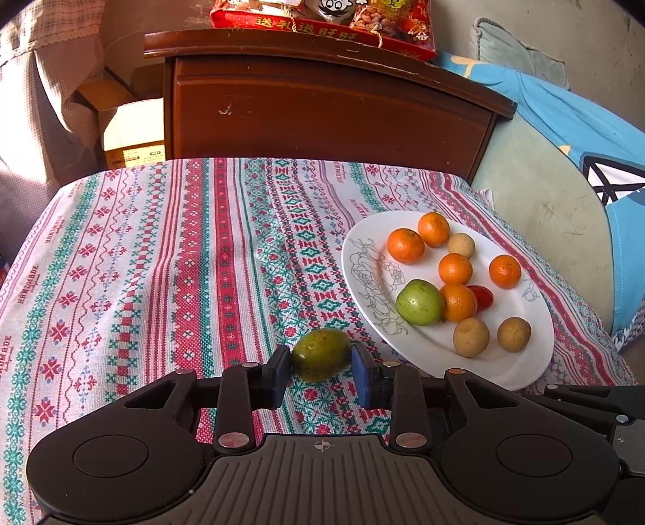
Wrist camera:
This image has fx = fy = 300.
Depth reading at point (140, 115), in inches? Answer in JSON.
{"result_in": 14.3}
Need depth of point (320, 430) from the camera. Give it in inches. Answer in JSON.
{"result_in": 5.5}
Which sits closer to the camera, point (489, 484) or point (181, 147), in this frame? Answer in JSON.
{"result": "point (489, 484)"}
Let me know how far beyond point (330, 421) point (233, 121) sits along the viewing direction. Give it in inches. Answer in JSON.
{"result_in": 6.5}
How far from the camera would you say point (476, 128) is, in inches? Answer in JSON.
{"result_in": 14.9}
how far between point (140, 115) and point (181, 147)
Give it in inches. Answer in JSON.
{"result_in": 6.1}
